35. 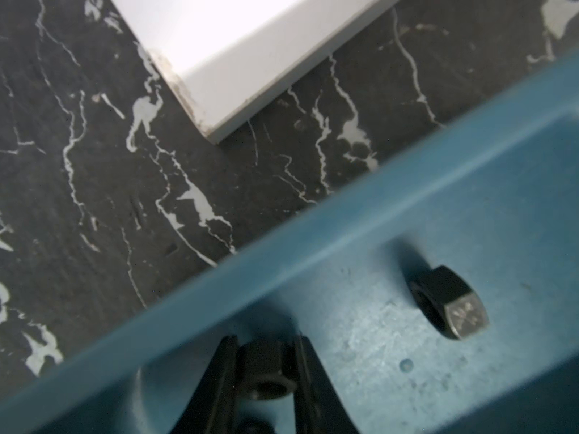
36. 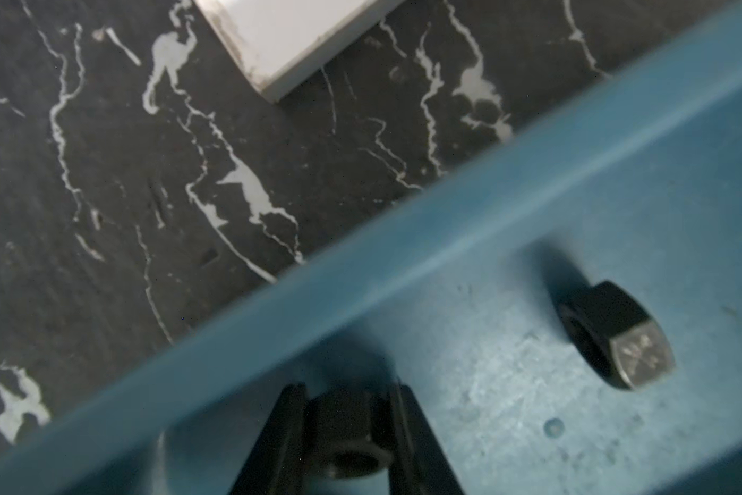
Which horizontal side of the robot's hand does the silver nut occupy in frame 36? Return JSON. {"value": "right"}
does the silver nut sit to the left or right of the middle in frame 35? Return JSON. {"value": "right"}
